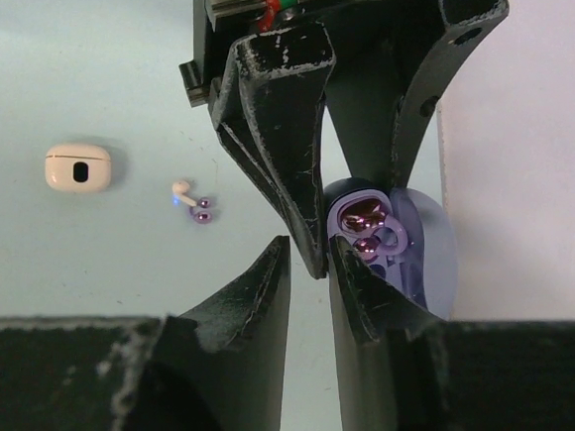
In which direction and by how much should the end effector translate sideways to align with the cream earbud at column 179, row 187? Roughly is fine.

Left 14 cm

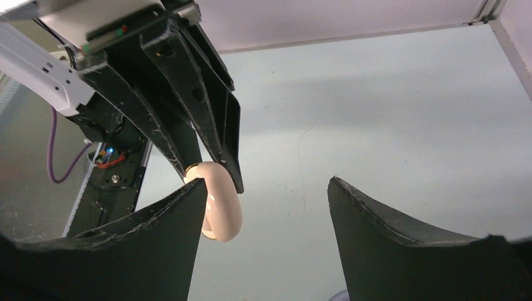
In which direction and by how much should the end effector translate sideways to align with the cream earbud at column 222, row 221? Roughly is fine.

Left 3 cm

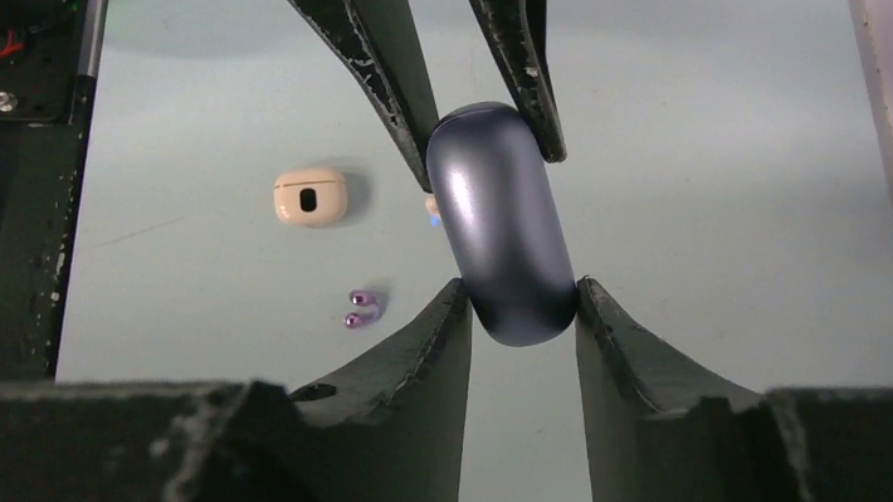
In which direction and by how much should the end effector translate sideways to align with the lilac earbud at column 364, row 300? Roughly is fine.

Left 12 cm

